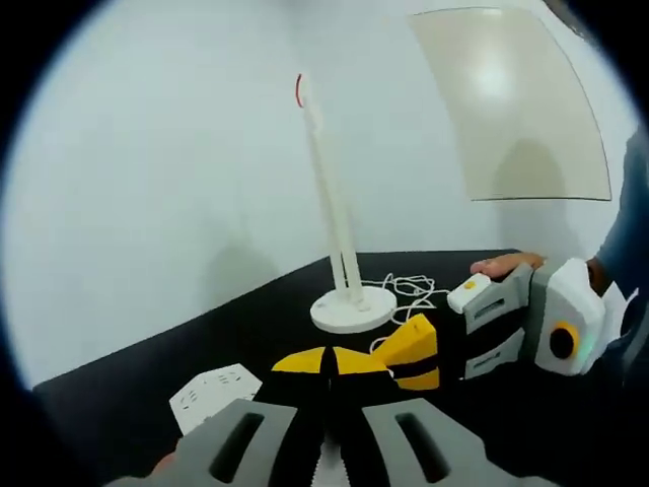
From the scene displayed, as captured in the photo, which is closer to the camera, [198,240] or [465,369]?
[465,369]

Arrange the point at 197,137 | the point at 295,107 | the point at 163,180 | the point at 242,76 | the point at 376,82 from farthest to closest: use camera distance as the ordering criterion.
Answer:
the point at 295,107, the point at 376,82, the point at 242,76, the point at 197,137, the point at 163,180

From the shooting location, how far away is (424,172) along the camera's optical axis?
1.891 feet

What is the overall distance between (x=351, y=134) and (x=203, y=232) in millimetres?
571

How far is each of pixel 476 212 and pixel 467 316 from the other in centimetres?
55.3

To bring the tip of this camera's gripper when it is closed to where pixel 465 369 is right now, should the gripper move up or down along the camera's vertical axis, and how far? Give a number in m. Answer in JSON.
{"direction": "down", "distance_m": 0.040}

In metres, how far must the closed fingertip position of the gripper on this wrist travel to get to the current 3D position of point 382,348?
0.04

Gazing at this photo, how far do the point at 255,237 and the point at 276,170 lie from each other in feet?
0.76

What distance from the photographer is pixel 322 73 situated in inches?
25.25

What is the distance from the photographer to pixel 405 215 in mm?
653

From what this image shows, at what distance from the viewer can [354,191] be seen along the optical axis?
732mm

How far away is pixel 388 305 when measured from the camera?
0.32 meters

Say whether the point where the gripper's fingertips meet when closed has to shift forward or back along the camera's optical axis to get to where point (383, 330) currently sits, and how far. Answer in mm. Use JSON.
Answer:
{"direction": "forward", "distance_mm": 158}

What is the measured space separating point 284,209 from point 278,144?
0.23 metres

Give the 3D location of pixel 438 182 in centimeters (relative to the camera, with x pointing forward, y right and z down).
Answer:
(56.0, 32.7, -20.5)

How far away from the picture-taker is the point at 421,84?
47.7 centimetres

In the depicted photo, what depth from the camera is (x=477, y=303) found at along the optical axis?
4.44 inches

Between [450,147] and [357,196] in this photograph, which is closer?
[450,147]

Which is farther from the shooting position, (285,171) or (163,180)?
(285,171)

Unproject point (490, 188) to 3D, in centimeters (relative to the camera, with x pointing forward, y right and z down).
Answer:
(47.1, 46.6, -18.0)

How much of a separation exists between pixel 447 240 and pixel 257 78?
0.85m

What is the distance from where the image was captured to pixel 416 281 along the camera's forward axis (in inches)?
16.59

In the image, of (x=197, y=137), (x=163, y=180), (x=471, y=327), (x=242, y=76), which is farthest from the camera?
(x=242, y=76)

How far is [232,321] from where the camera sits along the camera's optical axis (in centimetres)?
37.6

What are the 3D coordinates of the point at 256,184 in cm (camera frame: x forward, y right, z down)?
(57.3, -21.3, -19.2)

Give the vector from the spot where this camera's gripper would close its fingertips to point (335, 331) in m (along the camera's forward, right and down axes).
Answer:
(0.174, 0.011, 0.068)

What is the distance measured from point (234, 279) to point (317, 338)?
326 millimetres
